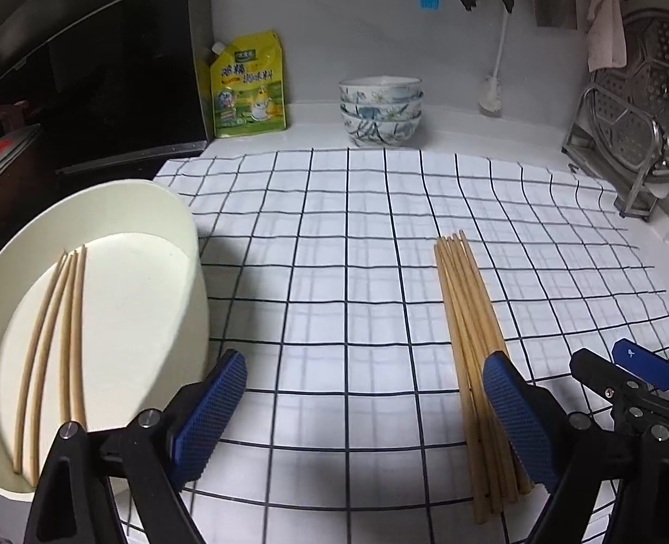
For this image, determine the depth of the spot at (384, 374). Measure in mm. 211
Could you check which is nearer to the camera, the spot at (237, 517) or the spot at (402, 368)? spot at (237, 517)
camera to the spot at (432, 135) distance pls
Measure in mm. 486
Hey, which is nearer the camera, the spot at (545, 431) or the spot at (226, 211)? spot at (545, 431)
